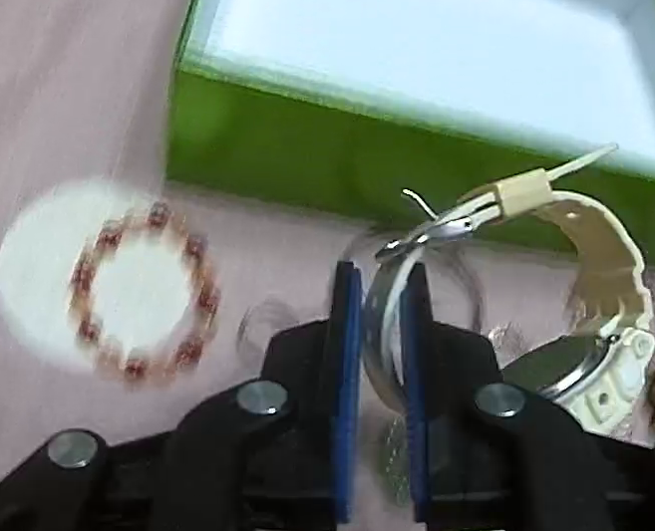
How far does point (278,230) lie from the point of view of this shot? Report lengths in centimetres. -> approx. 23.6 cm
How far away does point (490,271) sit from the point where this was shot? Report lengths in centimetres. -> approx. 25.4 cm
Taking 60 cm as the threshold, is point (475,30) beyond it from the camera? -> no
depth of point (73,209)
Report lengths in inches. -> approx. 8.5 in
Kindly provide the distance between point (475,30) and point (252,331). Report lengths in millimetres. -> approx. 214 mm
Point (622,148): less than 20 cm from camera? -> no
